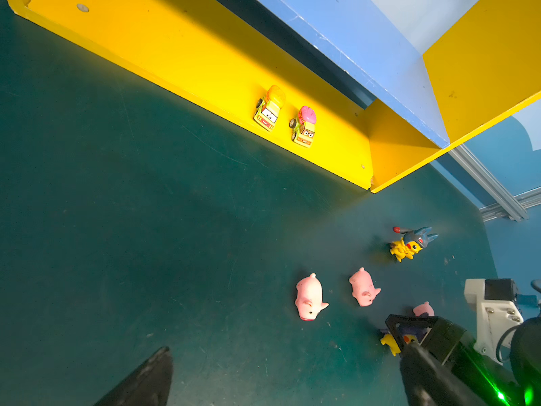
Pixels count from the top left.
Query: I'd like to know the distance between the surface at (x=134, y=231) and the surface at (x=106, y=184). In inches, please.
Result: roughly 1.9 in
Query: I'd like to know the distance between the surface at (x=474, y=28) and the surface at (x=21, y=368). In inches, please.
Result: roughly 23.8 in
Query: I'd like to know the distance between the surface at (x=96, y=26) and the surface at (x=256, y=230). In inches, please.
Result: roughly 10.2 in
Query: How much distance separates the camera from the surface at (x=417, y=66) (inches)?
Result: The depth is 14.2 in.
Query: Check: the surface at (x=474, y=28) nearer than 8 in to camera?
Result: No.
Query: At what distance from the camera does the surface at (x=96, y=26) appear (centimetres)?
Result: Roughly 26.4 cm from the viewpoint.
